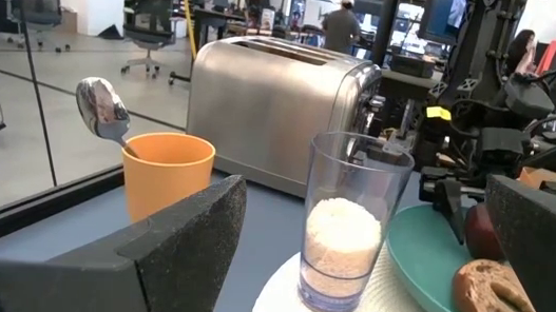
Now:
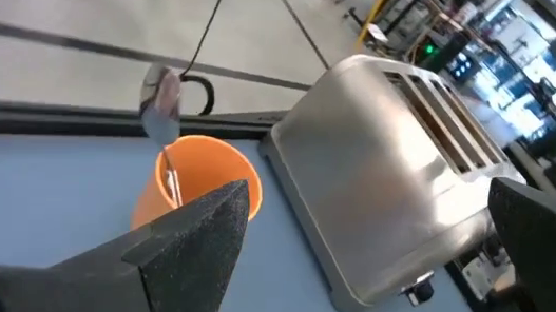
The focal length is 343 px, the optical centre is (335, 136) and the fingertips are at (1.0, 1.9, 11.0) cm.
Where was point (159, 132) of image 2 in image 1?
[113, 132]
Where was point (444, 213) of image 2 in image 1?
[328, 88]
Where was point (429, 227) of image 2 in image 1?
[327, 103]
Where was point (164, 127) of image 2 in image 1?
[114, 128]
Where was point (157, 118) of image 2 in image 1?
[107, 124]
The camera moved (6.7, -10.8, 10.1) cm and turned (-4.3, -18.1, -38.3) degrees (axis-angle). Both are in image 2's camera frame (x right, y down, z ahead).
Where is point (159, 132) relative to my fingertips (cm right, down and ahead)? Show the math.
In image 1: (113, 132)
Lens distortion: small
With the camera's turn undone = (113, 132) rotated by (4.3, 18.1, 38.3) degrees = (286, 20)
Parallax in x = 286 - 159 = 127 px
Pixels from centre = 286 - 335 = -49 px
Depth = (focal length * move right - pixels from centre * move ahead) / parallax = (343 * 6.7 - (-49) * 10.1) / 127 = (2298.1 - (-494.9)) / 127 = 2793 / 127 = 22.0 cm
Right of the camera = (x - centre x) * depth / focal length = (159 - 335) * 22.0 / 343 = -11.3 cm
Down from the camera = (y - centre y) * depth / focal length = (132 - 136) * 22.0 / 343 = -0.3 cm
From the fingertips = (right, down, depth) - fingertips = (-11.3, -0.3, 22.0) - (1.0, 1.9, 11.0) = (-12.3, -2.2, 11.0) cm
Between the fingers? no
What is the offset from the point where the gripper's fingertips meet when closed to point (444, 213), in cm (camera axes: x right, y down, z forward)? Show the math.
In image 1: (328, 88)
Lens distortion: small
With the camera's turn undone = (328, 88) rotated by (4.3, 18.1, 38.3) degrees = (475, 103)
Parallax in y = 103 - 213 = -110 px
Pixels from centre = 103 - 136 = -33 px
Depth = (focal length * move down - pixels from centre * move ahead) / parallax = (343 * (-10.8) - (-33) * 10.1) / (-110) = (-3704.4 - (-333.3)) / (-110) = -3371.1 / (-110) = 30.6 cm
Right of the camera ≈ 9.8 cm
Down from the camera ≈ 7.0 cm
From the fingertips = (right, down, depth) - fingertips = (9.8, 7.0, 30.6) - (1.0, 1.9, 11.0) = (8.8, 5.1, 19.6) cm
Between the fingers? no
